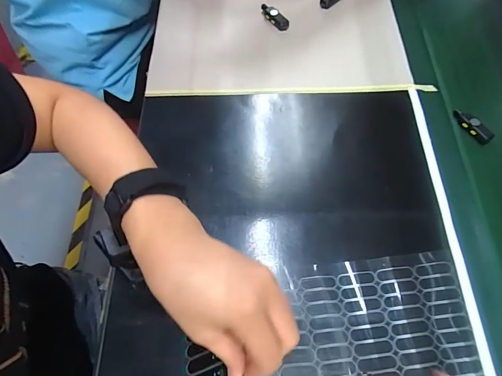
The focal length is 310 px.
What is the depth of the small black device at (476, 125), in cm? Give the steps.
Edge pixels: (454, 110), (490, 141)
True size ~ 6.3 cm
Size in the image = sqrt((490 - 454)**2 + (141 - 110)**2) = 48 px
Depth = focal length * true size / size in the image = 310 * 6.3 / 48 = 40.7 cm
